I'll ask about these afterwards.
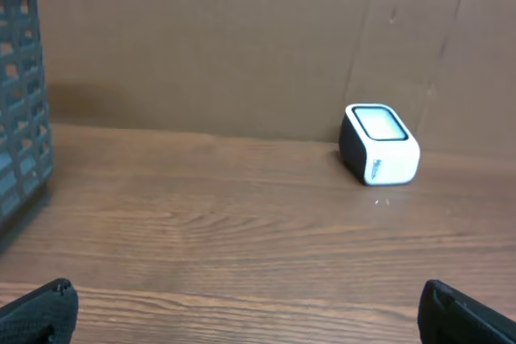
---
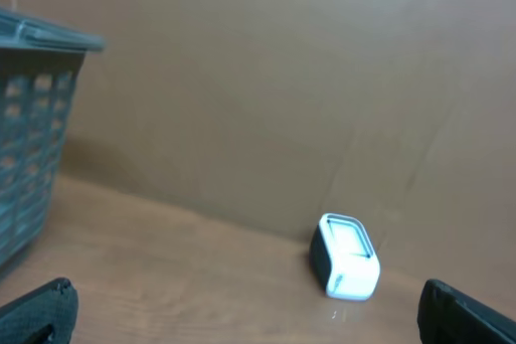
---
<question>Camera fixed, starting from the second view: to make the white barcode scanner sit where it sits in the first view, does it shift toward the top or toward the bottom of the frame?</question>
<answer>Toward the top</answer>
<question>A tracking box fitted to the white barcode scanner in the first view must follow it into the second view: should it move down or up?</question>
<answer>Down</answer>
